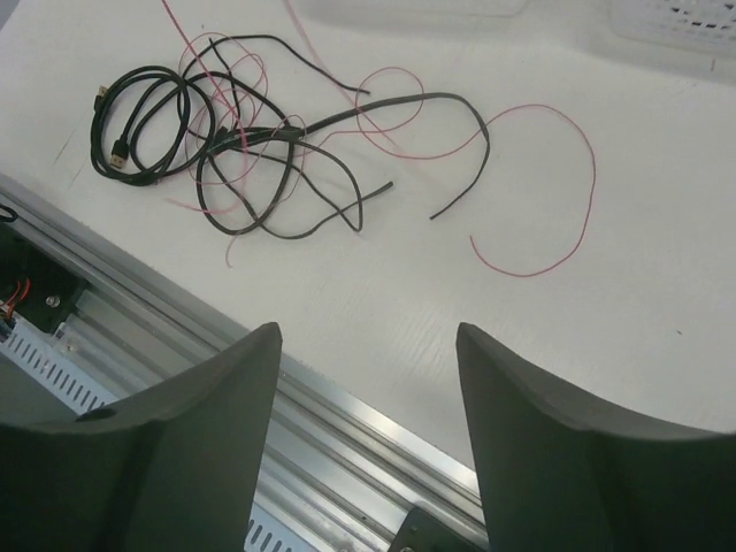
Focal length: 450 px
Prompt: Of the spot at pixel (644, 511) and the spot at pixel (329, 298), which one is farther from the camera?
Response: spot at pixel (329, 298)

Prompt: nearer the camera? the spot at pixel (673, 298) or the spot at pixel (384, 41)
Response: spot at pixel (673, 298)

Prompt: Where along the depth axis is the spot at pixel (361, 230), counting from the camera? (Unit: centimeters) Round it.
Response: 43

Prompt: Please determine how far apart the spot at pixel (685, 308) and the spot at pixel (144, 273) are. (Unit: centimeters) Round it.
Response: 52

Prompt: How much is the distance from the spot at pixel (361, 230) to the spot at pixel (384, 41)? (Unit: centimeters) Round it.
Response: 21

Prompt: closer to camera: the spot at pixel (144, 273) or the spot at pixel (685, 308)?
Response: spot at pixel (685, 308)

